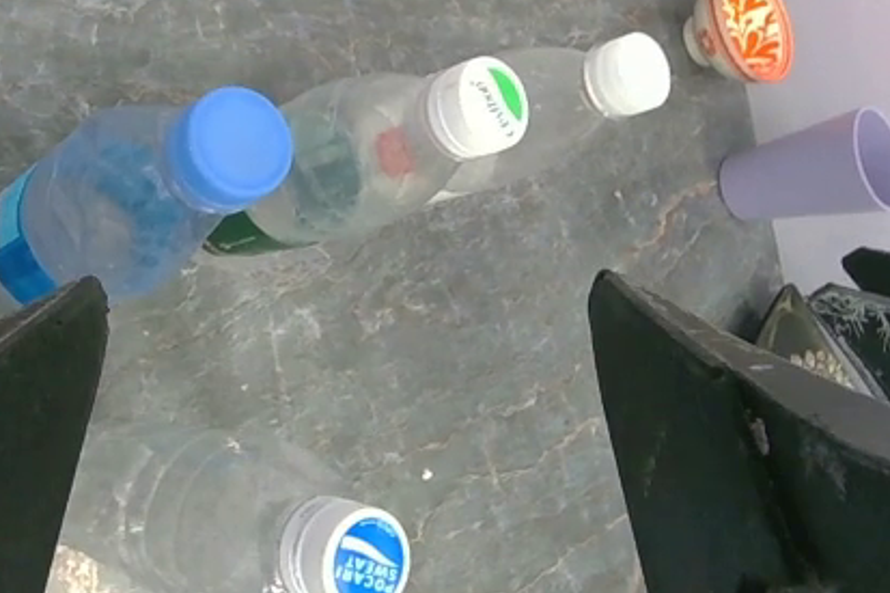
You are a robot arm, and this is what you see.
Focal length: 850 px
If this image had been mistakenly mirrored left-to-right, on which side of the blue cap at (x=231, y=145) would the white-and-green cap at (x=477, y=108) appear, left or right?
Left.
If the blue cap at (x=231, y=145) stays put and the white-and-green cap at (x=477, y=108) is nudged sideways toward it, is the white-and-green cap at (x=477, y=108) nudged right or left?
Left.
